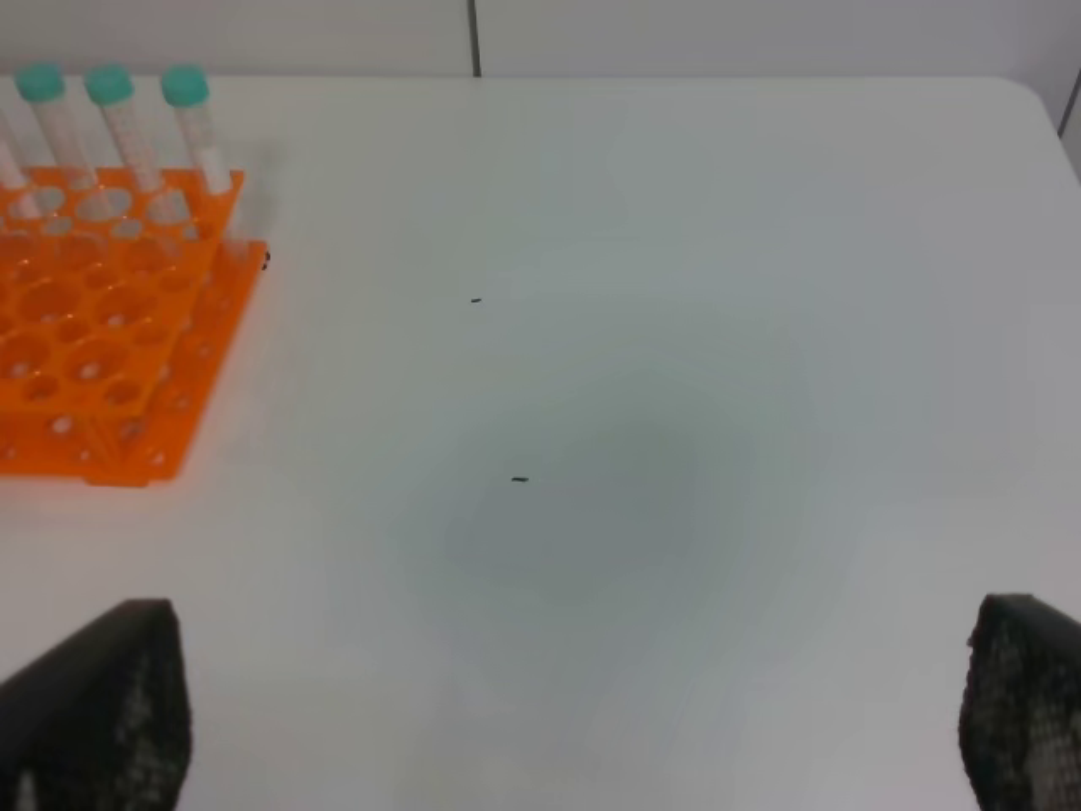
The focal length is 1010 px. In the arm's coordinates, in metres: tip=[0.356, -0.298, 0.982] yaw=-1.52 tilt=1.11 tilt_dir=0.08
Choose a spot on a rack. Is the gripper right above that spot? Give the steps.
Rack: at (102, 338)
Going straight down, the gripper lands: below the image
Offset right in the image ≈ -0.210 m
Offset up in the image ≈ 0.271 m
Image right, in the arm's axes = (cos(yaw), sin(yaw)) = (cos(-1.52), sin(-1.52)) = (0.051, -0.999)
Image up, in the arm's axes = (-sin(yaw), cos(yaw)) = (0.999, 0.051)
Move = offset right × image right + offset up × image up = -0.210 × (0.051, -0.999) + 0.271 × (0.999, 0.051) = (0.260, 0.224) m
Goal = tip + move = (0.356, -0.298) + (0.260, 0.224) = (0.616, -0.074) m
Distance to move = √(0.260² + 0.224²) = 0.343 m
Lined up (within 0.02 m)? 0.343 ≥ 0.02, so no
